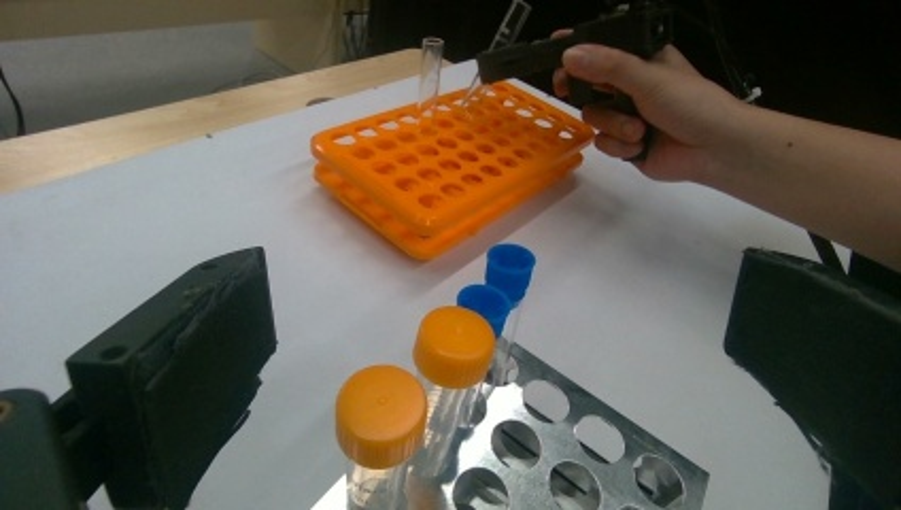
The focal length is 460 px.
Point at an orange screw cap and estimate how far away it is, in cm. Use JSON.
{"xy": [379, 404], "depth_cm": 10.1}
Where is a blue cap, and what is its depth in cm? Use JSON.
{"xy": [479, 298], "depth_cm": 14.1}
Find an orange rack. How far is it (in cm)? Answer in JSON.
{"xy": [430, 173], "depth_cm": 33.4}
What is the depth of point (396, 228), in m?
0.318
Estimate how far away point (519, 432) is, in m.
0.167
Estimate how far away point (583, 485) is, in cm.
15.7
